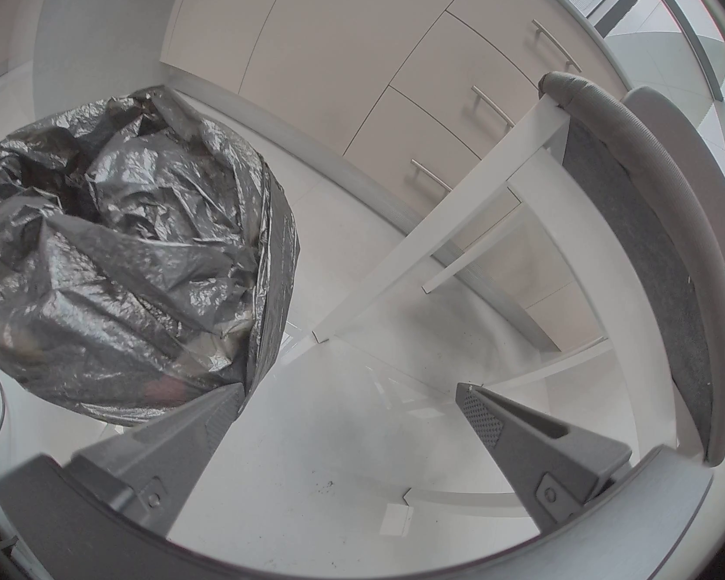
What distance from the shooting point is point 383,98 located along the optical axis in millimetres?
422

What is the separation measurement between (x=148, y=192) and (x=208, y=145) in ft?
0.153

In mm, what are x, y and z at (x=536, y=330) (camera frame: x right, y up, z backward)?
(789, -193, -874)

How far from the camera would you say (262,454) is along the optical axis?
0.802 feet

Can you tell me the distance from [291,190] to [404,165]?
0.301 m

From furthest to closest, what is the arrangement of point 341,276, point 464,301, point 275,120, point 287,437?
1. point 464,301
2. point 275,120
3. point 341,276
4. point 287,437

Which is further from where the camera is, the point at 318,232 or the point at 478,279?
the point at 478,279

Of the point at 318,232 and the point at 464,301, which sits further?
the point at 464,301

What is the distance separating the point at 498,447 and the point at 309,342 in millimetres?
336

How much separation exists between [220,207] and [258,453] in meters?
0.306

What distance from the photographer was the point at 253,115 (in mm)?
545

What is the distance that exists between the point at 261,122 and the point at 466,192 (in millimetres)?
722

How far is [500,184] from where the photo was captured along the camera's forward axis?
14.7 cm

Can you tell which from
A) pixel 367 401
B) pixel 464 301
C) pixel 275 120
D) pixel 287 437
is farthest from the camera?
pixel 464 301

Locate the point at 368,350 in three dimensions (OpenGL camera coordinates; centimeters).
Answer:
(1.2, -11.6, -42.7)

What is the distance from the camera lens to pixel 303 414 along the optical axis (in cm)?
30.4

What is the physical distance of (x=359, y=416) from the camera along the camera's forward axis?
1.146 feet

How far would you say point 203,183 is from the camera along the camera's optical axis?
84 mm

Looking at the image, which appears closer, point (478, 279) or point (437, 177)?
point (437, 177)

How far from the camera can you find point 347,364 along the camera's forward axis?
38.7 cm

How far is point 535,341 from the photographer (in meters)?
0.925

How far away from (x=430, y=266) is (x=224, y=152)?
2.304 feet

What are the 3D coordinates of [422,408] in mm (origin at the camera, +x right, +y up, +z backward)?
(124, -241, -427)
